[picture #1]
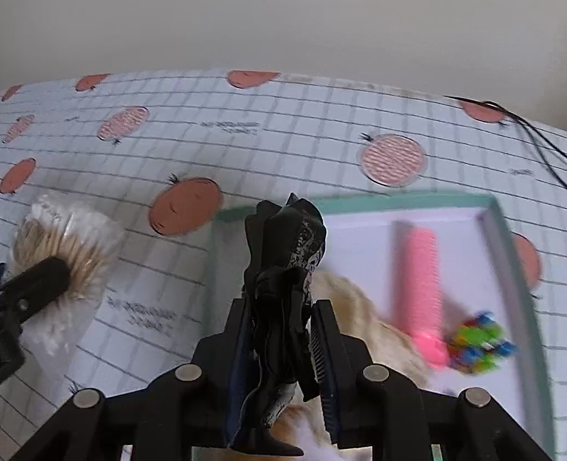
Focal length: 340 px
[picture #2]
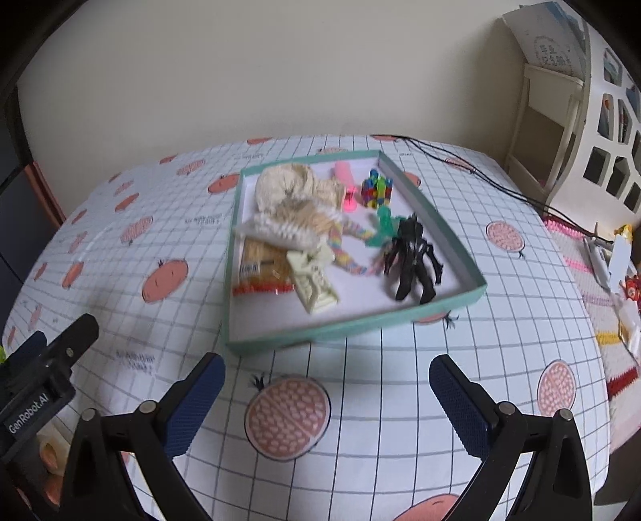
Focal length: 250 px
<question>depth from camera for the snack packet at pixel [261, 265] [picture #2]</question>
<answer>0.217 meters</answer>
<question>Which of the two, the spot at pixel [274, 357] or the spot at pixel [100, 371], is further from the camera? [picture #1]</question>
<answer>the spot at pixel [100, 371]</answer>
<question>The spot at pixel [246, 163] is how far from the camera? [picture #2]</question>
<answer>0.428 meters</answer>
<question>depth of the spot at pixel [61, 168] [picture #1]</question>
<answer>0.352 meters</answer>
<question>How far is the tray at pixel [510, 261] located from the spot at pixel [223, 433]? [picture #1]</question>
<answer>0.244 meters</answer>
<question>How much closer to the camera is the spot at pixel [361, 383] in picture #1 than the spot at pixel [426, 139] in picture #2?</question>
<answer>0.432 meters</answer>
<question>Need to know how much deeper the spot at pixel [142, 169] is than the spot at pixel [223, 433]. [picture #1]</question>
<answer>0.267 meters</answer>
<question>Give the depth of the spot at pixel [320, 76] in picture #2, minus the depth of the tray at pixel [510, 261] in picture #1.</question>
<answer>0.205 meters</answer>
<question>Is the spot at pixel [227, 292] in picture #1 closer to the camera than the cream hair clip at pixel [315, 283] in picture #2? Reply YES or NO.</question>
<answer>NO</answer>
